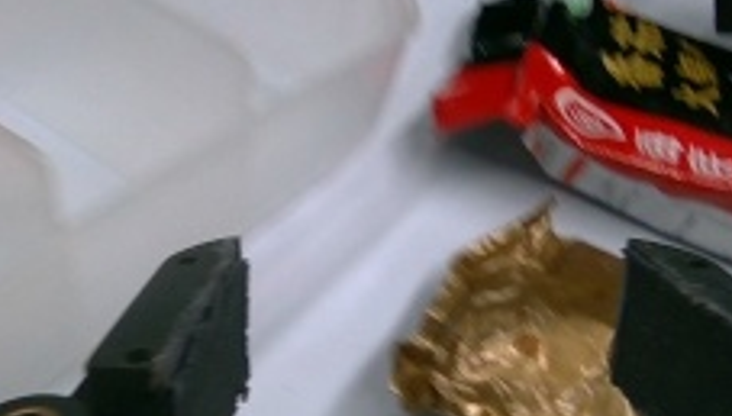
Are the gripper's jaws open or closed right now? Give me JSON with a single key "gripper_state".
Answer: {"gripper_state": "open"}
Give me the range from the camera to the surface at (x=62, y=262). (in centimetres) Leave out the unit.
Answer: 12.3
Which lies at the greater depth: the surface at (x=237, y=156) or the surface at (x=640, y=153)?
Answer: surface at (x=640, y=153)
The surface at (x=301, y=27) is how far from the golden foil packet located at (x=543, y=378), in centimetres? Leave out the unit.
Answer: 15.6
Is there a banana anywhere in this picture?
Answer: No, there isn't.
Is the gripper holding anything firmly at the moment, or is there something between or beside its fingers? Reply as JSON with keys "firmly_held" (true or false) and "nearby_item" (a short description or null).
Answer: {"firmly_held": false, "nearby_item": "crumpled gold foil"}
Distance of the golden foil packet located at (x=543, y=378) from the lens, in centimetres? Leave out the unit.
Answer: 16.0
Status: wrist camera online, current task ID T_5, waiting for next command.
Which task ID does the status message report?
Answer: The status message reports task ID T_5.
